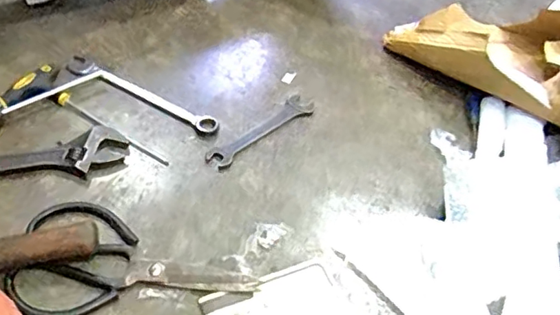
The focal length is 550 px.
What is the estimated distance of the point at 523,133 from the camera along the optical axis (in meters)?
0.642

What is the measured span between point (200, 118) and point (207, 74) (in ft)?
0.297

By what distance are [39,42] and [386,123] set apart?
0.454 metres

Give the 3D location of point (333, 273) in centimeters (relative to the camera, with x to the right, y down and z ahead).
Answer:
(5.2, 11.4, 54.5)

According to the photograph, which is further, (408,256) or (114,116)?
(114,116)

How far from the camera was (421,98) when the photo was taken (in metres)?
0.733

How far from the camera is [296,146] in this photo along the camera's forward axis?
2.110ft

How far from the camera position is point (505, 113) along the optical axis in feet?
2.251

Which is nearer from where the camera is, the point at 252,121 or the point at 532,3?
the point at 252,121

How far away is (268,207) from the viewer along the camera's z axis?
0.588 metres

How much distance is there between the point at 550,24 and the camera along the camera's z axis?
759mm

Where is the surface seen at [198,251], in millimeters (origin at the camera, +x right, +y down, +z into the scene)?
(-81, 92, 543)

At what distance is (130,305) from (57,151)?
0.631 feet

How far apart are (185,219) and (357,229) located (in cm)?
17.9

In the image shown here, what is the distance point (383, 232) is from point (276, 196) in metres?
0.118

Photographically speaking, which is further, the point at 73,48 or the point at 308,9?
the point at 308,9

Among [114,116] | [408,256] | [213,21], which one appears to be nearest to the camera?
[408,256]

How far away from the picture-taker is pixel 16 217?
0.536 metres

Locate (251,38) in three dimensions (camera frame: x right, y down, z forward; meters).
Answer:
(-0.040, -0.169, 0.771)

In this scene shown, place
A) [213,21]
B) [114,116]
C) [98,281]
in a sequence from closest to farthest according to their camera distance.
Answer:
[98,281], [114,116], [213,21]

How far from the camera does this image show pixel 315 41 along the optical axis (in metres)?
0.778

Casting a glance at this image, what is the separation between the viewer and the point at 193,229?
0.559 meters

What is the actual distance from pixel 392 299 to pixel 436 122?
0.866 ft
